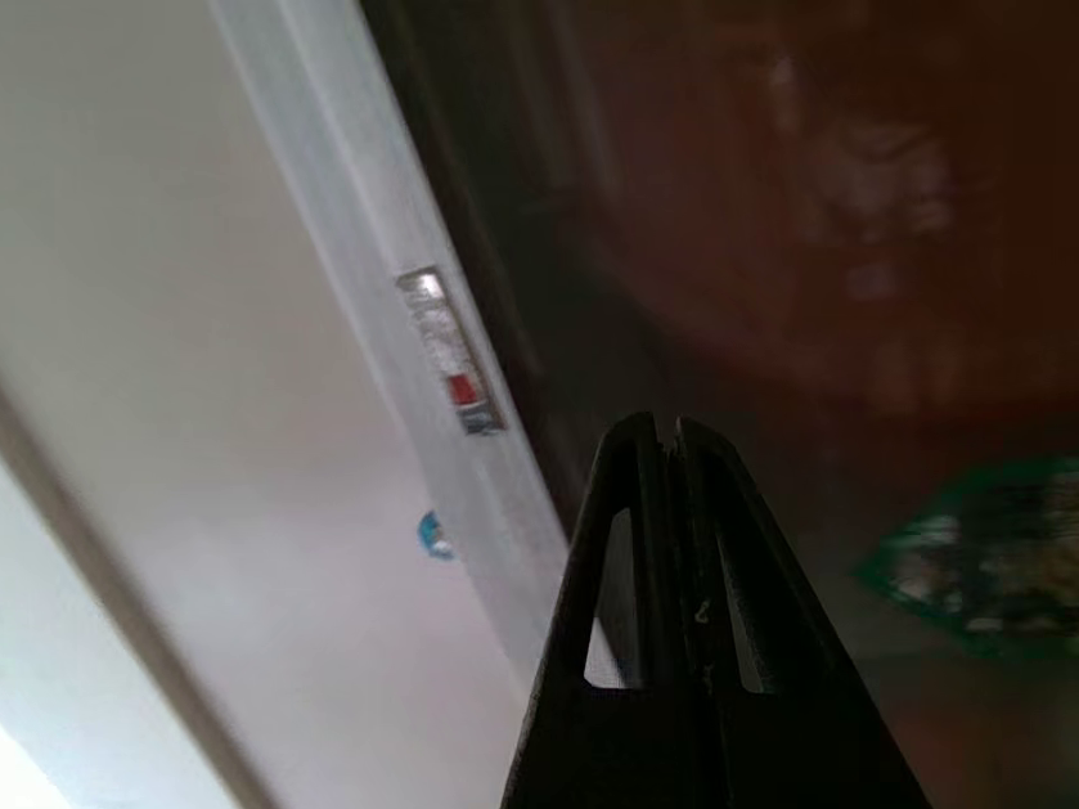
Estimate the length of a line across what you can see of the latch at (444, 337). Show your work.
Actual size ~ 8.6 cm
Edges: (413, 270), (489, 433)
Size in the image = sqrt((489 - 413)**2 + (433 - 270)**2) = 180 px
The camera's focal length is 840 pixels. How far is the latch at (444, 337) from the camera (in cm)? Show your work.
Distance from the camera = focal length * actual size / size in the image = 840 * 8.6 / 180 = 40.1 cm
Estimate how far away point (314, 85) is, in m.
0.36
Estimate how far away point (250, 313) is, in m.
0.73
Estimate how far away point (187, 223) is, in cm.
70.7
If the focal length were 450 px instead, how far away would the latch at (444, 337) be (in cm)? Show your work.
Distance from the camera = focal length * actual size / size in the image = 450 * 8.6 / 180 = 21.5 cm
